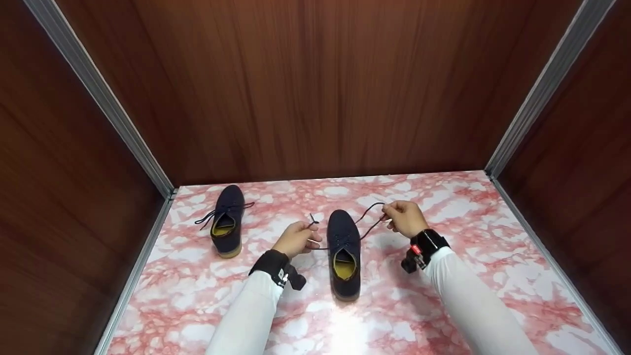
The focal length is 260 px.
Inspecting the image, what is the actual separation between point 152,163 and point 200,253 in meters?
0.360

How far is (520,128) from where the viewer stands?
815 millimetres

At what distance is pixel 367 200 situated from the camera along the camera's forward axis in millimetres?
863

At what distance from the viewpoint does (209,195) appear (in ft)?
3.032

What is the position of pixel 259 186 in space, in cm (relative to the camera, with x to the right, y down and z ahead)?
(-18.5, 2.6, 93.3)

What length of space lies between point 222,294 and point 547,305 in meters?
0.788

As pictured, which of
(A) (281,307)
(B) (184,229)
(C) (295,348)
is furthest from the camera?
(B) (184,229)

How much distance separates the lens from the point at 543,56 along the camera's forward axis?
0.676m

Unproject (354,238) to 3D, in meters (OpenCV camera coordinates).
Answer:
(0.117, 0.156, 0.691)

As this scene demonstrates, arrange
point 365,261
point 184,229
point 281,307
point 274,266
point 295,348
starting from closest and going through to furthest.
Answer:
point 274,266, point 295,348, point 281,307, point 365,261, point 184,229

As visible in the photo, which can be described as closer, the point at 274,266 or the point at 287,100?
the point at 274,266

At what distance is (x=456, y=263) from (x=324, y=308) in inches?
12.73

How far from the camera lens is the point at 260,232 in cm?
79.7

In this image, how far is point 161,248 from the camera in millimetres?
780

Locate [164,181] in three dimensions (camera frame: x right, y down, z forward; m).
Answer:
(-0.526, 0.006, 0.935)

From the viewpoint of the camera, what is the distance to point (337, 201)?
86.5 cm

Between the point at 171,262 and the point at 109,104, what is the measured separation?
46.3 cm

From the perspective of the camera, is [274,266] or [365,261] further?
[365,261]

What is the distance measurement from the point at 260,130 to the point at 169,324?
0.571 meters

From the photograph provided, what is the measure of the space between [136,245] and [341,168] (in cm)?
72.0

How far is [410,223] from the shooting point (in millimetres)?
578

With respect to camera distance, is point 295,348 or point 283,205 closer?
point 295,348

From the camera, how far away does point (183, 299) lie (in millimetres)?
667
